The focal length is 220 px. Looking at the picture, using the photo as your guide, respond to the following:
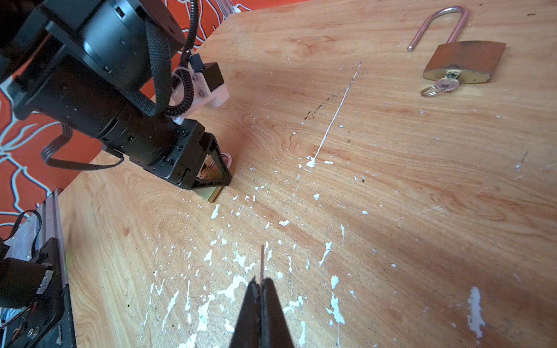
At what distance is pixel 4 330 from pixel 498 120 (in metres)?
0.714

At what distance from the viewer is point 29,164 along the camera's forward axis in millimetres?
496

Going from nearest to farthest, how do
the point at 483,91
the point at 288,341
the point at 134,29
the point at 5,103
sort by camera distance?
the point at 288,341, the point at 134,29, the point at 483,91, the point at 5,103

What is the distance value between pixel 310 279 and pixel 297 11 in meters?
0.536

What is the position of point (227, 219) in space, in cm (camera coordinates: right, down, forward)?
(-6.6, 5.4, 27.7)

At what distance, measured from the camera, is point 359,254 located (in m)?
0.203

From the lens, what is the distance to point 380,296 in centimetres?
18.3

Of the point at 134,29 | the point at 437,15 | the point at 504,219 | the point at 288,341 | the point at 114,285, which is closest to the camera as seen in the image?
the point at 288,341

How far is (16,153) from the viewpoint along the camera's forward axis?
0.472 metres

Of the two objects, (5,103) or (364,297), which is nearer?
(364,297)

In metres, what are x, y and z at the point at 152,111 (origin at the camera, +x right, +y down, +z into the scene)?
(-0.108, -0.050, 0.176)

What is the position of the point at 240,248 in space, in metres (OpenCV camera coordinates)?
(-0.045, 0.080, 0.250)

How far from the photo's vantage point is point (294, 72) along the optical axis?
383 mm

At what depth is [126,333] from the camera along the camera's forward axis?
0.249 metres

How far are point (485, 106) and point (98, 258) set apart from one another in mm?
540

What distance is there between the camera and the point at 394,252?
0.195m

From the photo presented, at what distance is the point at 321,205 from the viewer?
239 millimetres

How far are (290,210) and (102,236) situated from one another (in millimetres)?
343

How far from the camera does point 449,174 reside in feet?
0.687

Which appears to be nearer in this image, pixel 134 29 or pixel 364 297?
pixel 134 29

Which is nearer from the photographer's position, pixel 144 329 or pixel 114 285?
pixel 144 329

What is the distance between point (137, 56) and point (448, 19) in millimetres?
382

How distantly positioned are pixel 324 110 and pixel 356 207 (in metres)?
0.142
